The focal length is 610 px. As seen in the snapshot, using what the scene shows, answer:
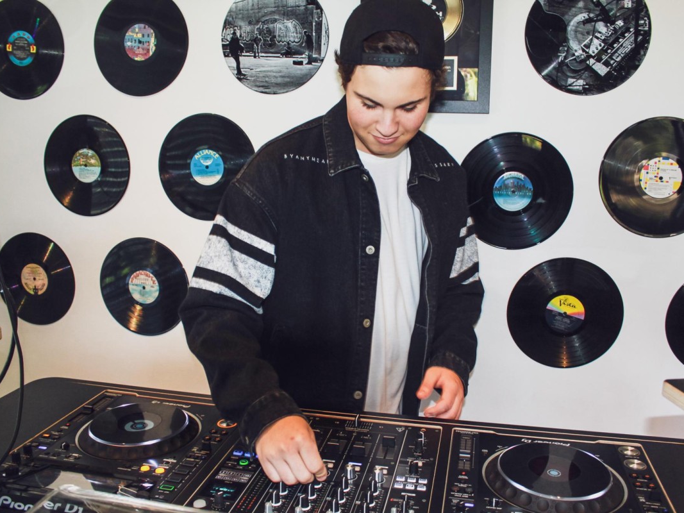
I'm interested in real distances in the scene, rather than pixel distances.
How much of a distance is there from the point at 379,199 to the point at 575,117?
0.88 meters

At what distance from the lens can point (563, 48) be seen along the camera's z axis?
2.04 meters

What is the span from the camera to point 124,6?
2303mm

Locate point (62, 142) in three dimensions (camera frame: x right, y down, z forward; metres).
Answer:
(-1.13, -0.46, 2.47)

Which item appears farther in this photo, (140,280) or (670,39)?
(140,280)

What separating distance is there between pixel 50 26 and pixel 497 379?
7.15 feet

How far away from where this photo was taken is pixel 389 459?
1027 millimetres

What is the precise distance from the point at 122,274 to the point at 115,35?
36.5 inches

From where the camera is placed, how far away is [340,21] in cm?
214

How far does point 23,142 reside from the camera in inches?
99.4

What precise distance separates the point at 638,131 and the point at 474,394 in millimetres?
1078

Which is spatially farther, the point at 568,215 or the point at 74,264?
the point at 74,264

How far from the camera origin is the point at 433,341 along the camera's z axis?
1716mm

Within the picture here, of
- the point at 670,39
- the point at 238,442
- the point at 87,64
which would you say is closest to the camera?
the point at 238,442

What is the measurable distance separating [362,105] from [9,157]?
72.7 inches

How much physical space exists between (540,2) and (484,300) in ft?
3.35

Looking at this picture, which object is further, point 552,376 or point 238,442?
point 552,376

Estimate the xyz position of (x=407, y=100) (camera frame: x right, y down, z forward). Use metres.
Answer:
(0.14, -0.34, 1.35)

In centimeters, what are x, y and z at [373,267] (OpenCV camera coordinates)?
(8, 3, 155)

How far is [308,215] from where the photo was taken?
4.98ft

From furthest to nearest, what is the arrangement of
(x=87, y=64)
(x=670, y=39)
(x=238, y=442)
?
(x=87, y=64)
(x=670, y=39)
(x=238, y=442)

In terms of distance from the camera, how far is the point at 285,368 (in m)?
1.59

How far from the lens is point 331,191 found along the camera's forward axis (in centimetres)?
154
